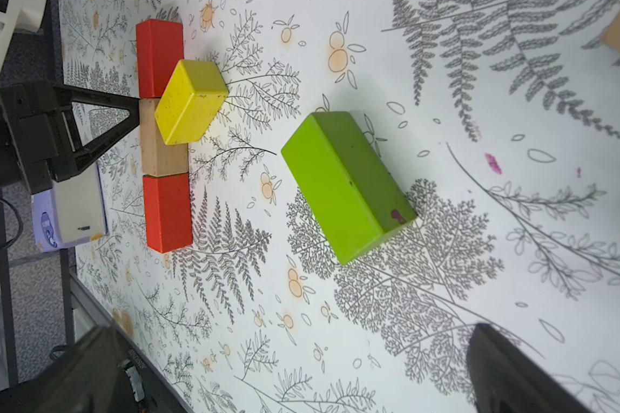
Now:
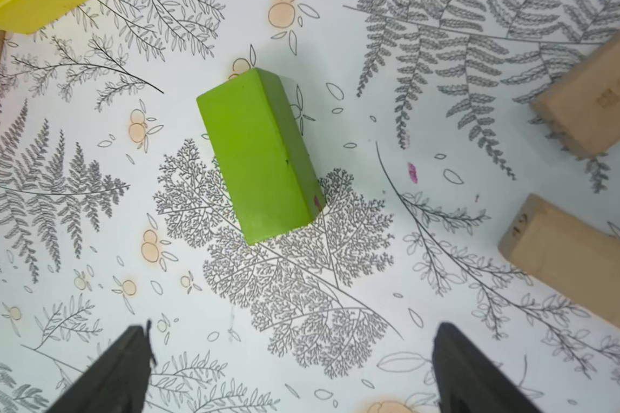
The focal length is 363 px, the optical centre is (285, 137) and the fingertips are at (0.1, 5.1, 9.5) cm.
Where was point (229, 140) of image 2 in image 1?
[308, 177]
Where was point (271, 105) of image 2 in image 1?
[330, 139]
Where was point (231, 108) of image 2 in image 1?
[303, 151]
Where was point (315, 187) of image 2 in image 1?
[400, 202]
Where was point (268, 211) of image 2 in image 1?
[348, 230]
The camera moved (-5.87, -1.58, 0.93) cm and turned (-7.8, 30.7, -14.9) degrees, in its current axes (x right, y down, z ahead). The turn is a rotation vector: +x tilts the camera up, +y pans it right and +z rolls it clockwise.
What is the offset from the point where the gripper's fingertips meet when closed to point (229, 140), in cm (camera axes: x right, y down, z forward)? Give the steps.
Match in image 1: (308, 177)
Lens distortion: small
Corrected for the turn = (308, 177) rotated by (7.8, -30.7, 14.9) degrees = (96, 106)
Disparity in x = 96 - 229 = -133 px
Pixels from centre = 96 - 285 = -189 px
Depth = (focal length * move right - pixels from centre * move ahead) / disparity = (363 * (-5.87) - (-189) * 0.93) / (-133) = (-2130.81 - (-175.77)) / (-133) = -1955.04 / (-133) = 14.7 cm
Right of the camera = (x - centre x) * depth / focal length = (229 - 285) * 14.7 / 363 = -2.3 cm
Down from the camera = (y - centre y) * depth / focal length = (140 - 137) * 14.7 / 363 = 0.1 cm
From the fingertips = (right, down, depth) - fingertips = (-2.3, 0.1, 14.7) - (0.1, 5.1, 9.5) = (-2.4, -5.0, 5.2) cm
Between the fingers? no
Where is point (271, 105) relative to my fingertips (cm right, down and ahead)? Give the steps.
Match in image 1: (330, 139)
Lens distortion: small
Corrected for the turn = (330, 139) rotated by (7.8, -30.7, 14.9) degrees = (133, 72)
Disparity in x = 133 - 271 = -138 px
Pixels from centre = 133 - 285 = -152 px
Depth = (focal length * move right - pixels from centre * move ahead) / disparity = (363 * (-5.87) - (-152) * 0.93) / (-138) = (-2130.81 - (-141.36)) / (-138) = -1989.45 / (-138) = 14.4 cm
Right of the camera = (x - centre x) * depth / focal length = (271 - 285) * 14.4 / 363 = -0.6 cm
Down from the camera = (y - centre y) * depth / focal length = (105 - 137) * 14.4 / 363 = -1.3 cm
From the fingertips = (right, down, depth) - fingertips = (-0.6, -1.3, 14.4) - (0.1, 5.1, 9.5) = (-0.7, -6.4, 4.9) cm
Between the fingers? no
